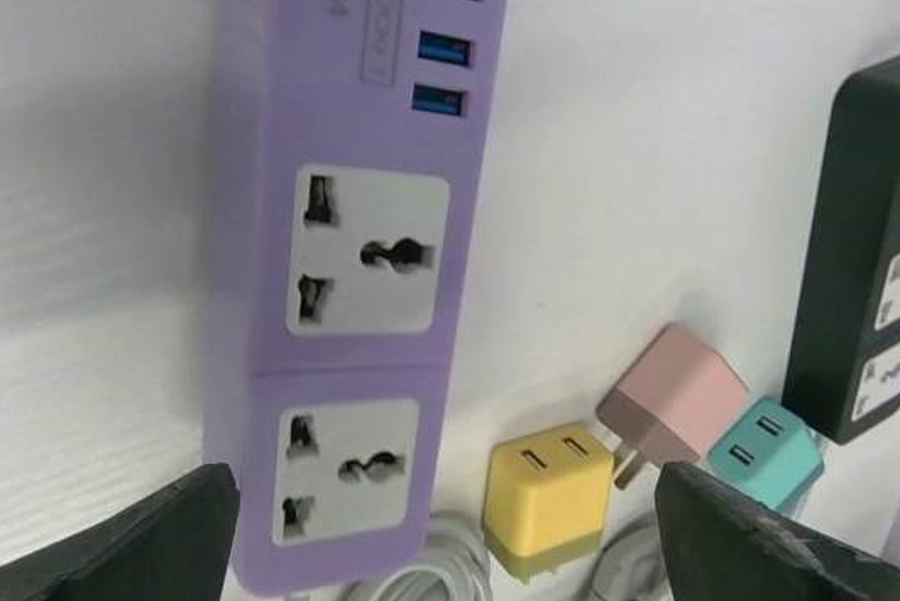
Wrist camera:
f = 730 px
Q: With sorted(objs, key=lambda o: o.x), would the teal plug appear before or after a detection at the image's centre column?
A: After.
Q: To swap the yellow charger at (550, 468) and the teal plug, which way should someone at the camera slide the teal plug, left or right?
A: Left.
